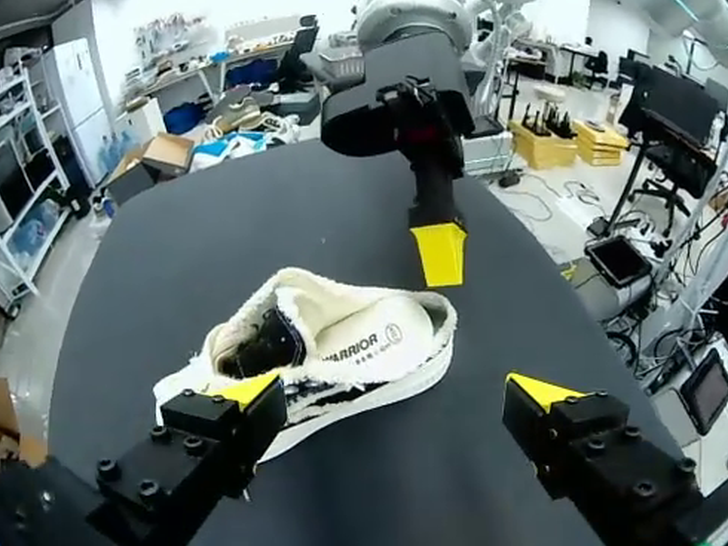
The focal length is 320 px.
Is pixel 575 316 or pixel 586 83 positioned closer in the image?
pixel 575 316

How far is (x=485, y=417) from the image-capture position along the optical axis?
0.22 meters

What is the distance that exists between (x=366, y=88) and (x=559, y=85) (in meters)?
5.50

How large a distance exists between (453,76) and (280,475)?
313 mm

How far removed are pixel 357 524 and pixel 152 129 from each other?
360.0 cm

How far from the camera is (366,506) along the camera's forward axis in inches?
7.22

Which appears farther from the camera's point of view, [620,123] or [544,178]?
[620,123]

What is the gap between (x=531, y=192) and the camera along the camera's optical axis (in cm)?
171.6

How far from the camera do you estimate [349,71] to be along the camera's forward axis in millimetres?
1014

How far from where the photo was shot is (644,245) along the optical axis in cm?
84.7

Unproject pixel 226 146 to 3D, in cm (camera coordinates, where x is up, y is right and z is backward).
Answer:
(47.0, -52.7, -103.5)

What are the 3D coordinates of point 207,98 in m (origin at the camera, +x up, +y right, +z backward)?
(2.333, -2.199, -3.413)

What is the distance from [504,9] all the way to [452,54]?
1599mm

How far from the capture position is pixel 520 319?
27.6 centimetres

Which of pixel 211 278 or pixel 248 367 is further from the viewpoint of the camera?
pixel 211 278

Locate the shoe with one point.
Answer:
(351, 350)

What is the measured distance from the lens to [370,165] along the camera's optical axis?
493 millimetres

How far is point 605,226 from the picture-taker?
141.5 cm
